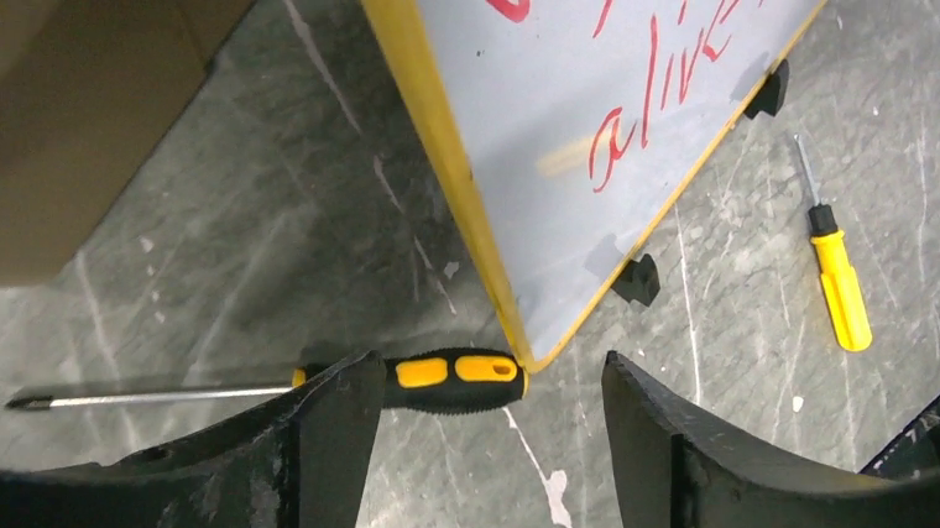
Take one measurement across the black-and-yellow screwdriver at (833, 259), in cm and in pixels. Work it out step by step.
Physical size ≈ 14.4 cm
Edges: (800, 138), (858, 350)
Size in pixels = √((858 − 800)² + (350 − 138)²) = 220 px
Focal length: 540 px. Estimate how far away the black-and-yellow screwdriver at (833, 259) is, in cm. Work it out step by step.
Distance = focal length × physical size ÷ size in pixels = 540 × 14.4 ÷ 220 = 35.3 cm
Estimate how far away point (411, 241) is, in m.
0.256
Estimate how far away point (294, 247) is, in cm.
23.7
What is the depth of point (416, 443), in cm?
25.5
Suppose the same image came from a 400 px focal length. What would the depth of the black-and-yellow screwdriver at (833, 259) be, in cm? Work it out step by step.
Distance = focal length × physical size ÷ size in pixels = 400 × 14.4 ÷ 220 = 26.2 cm
